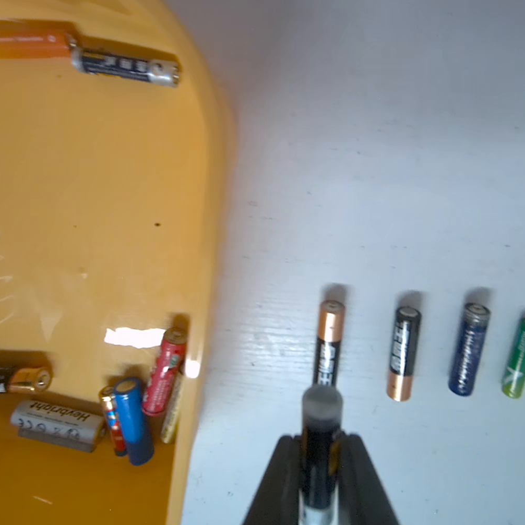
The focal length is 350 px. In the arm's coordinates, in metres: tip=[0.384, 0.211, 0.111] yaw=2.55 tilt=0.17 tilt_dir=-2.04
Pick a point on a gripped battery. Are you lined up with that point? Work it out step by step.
Gripped battery: at (318, 462)
Where the gripper would land: (315, 452)
Gap right in the image ≈ 0.001 m
Gap up in the image ≈ 0.006 m, ignoring height (the point only appears below the landing spot because of the viewpoint)
Image right, in the arm's axes = (cos(yaw), sin(yaw)) = (cos(2.55), sin(2.55)) = (-0.830, 0.558)
Image up, in the arm's axes = (-sin(yaw), cos(yaw)) = (-0.558, -0.830)
Move = gap right × image right + gap up × image up = 0.001 × (-0.830, 0.558) + 0.006 × (-0.558, -0.830) = (-0.004, -0.004) m
Goal = tip + move = (0.384, 0.211) + (-0.004, -0.004) = (0.380, 0.207) m
Length of the move = √((-0.004)² + (-0.004)²) = 0.006 m
Lined up (within 0.02 m)? 0.006 < 0.02, so yes
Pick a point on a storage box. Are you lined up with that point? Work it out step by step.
Storage box: at (40, 202)
Where the gripper would land: (315, 452)
Gap right in the image ≈ -0.139 m
Gap up in the image ≈ 0.047 m
Image right, in the arm's axes = (cos(yaw), sin(yaw)) = (cos(2.55), sin(2.55)) = (-0.830, 0.558)
Image up, in the arm's axes = (-sin(yaw), cos(yaw)) = (-0.558, -0.830)
Move = gap right × image right + gap up × image up = -0.139 × (-0.830, 0.558) + 0.047 × (-0.558, -0.830) = (0.089, -0.117) m
Goal = tip + move = (0.384, 0.211) + (0.089, -0.117) = (0.473, 0.094) m
Length of the move = √(0.089² + (-0.117)²) = 0.147 m
Lined up (within 0.02 m)? 0.147 ≥ 0.02, so no
